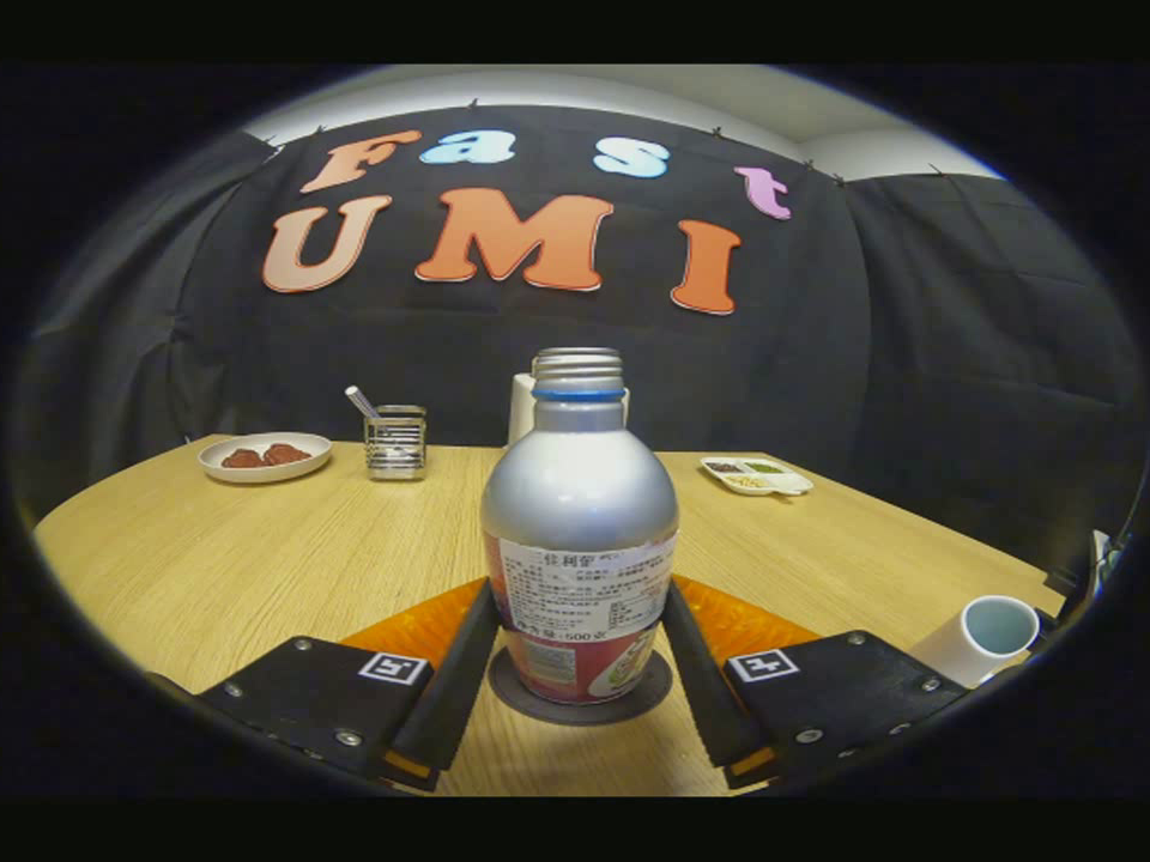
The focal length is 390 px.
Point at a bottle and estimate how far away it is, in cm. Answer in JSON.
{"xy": [582, 513], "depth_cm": 10.1}
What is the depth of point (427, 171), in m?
0.642
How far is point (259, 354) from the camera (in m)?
0.712
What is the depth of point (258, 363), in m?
0.718
